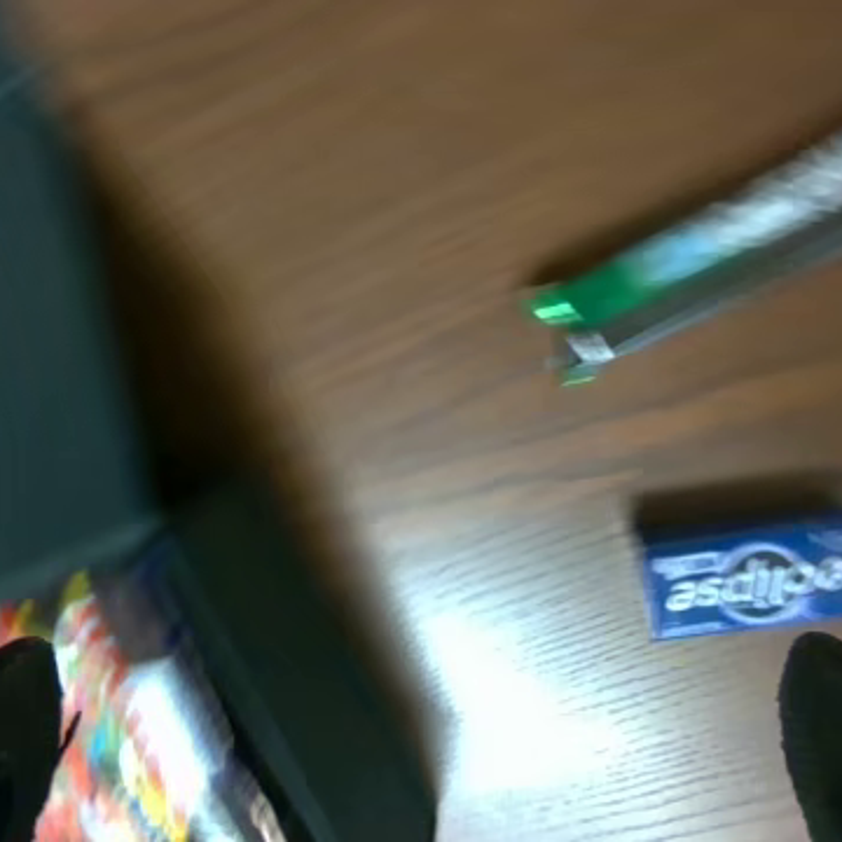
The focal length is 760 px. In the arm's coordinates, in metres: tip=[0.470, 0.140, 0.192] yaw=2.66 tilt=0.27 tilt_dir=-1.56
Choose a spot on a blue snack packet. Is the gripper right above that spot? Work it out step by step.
Blue snack packet: pixel (775, 574)
Going straight down, the gripper lands at: (482, 410)
Offset right in the picture: about 0.106 m
Offset up in the picture: about -0.053 m
Picture right, in the arm's axes = (cos(yaw), sin(yaw)) = (cos(2.66), sin(2.66)) = (-0.886, 0.463)
Picture up, in the arm's axes = (-sin(yaw), cos(yaw)) = (-0.463, -0.886)
Move = offset right * picture right + offset up * picture up = 0.106 * (-0.886, 0.463) + (-0.053) * (-0.463, -0.886) = (-0.069, 0.096) m
Goal = tip + move = (0.470, 0.140) + (-0.069, 0.096) = (0.401, 0.236) m
Distance to move = sqrt((-0.069)^2 + 0.096^2) = 0.118 m
Lined up (within 0.02 m)? 0.118 >= 0.02, so no
